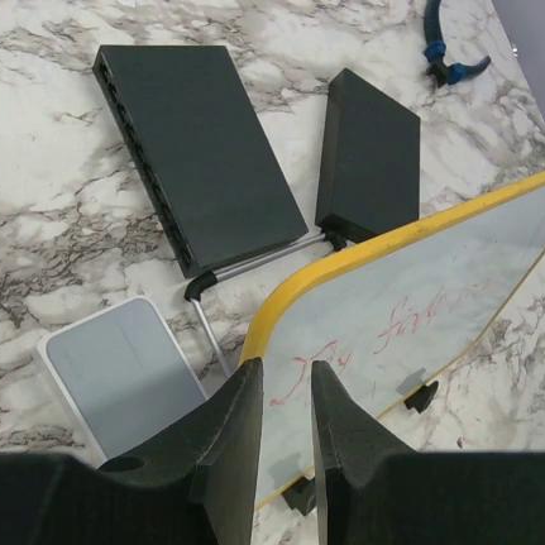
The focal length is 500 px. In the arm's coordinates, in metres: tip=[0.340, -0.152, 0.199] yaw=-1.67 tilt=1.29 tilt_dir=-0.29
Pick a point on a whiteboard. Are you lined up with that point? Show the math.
Whiteboard: at (396, 306)
Spot straight below the gripper: (126, 432)
Error right in the picture ≈ 0.068 m
Error up in the picture ≈ 0.043 m
Picture right, in the arm's axes = (cos(yaw), sin(yaw)) = (cos(-1.67), sin(-1.67)) = (-0.099, -0.995)
Picture up, in the arm's axes = (-sin(yaw), cos(yaw)) = (0.995, -0.099)
Move = error right × picture right + error up × picture up = 0.068 × (-0.099, -0.995) + 0.043 × (0.995, -0.099) = (0.036, -0.072) m
New position = tip + move = (0.340, -0.152) + (0.036, -0.072) = (0.376, -0.224) m
Length of the move = √(0.036² + (-0.072)²) = 0.080 m
Lined up (within 0.02 m)? 0.080 ≥ 0.02, so no
